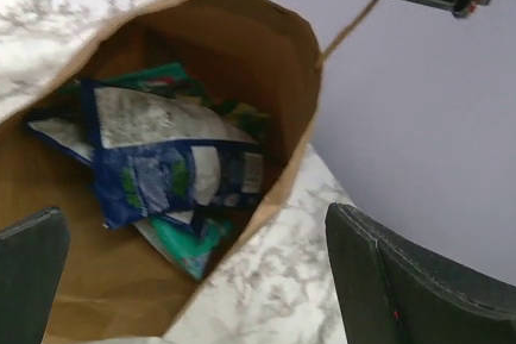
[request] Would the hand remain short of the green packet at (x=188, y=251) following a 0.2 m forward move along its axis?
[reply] No.
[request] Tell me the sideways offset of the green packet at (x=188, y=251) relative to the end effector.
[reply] Something like 0.022 m to the left.
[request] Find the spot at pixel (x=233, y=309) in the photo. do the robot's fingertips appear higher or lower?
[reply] The robot's fingertips are higher in the photo.
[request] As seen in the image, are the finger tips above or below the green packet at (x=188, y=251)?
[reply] The finger tips appear above the green packet at (x=188, y=251) in the image.
